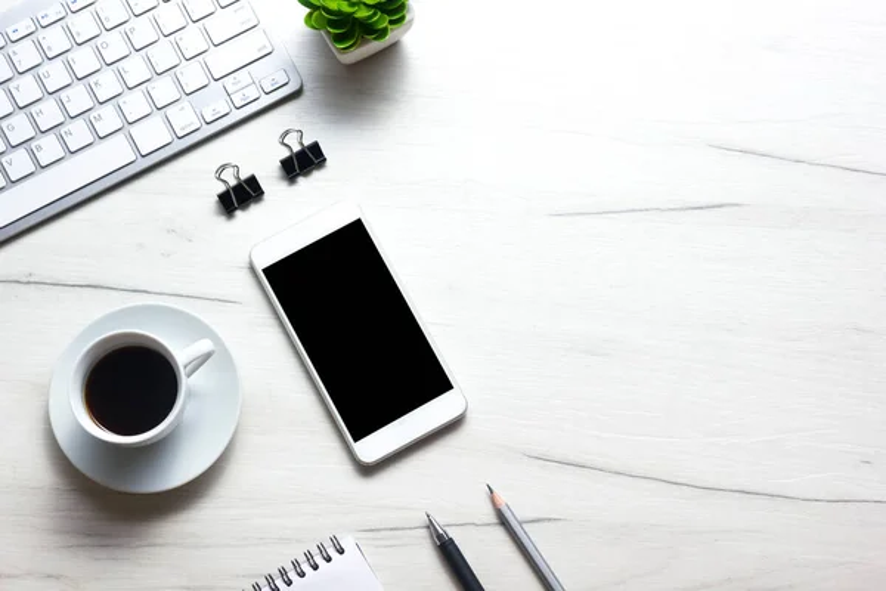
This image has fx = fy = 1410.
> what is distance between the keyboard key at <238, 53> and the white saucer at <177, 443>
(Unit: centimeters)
Roughly 22.0 centimeters
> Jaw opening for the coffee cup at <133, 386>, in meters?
Roughly 0.063 meters
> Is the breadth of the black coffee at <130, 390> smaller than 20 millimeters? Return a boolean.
False
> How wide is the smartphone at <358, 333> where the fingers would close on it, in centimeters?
Roughly 6.8 centimeters
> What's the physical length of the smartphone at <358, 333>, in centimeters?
Roughly 13.8 centimeters
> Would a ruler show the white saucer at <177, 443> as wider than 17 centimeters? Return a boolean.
False
